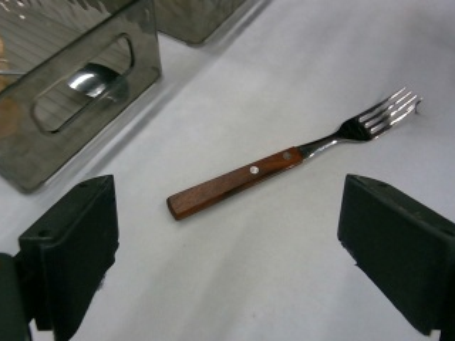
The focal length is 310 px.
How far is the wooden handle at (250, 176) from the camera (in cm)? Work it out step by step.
Real size: about 9.9 cm
Endpoints: (169, 210), (301, 155)
Apparent size = sqrt((301 - 169)^2 + (210 - 155)^2) = 143 px
Distance from the camera = focal length * real size / apparent size = 310 * 9.9 / 143 = 21.5 cm
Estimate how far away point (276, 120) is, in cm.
24.5
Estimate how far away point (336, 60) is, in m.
0.283
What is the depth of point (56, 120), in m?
0.243
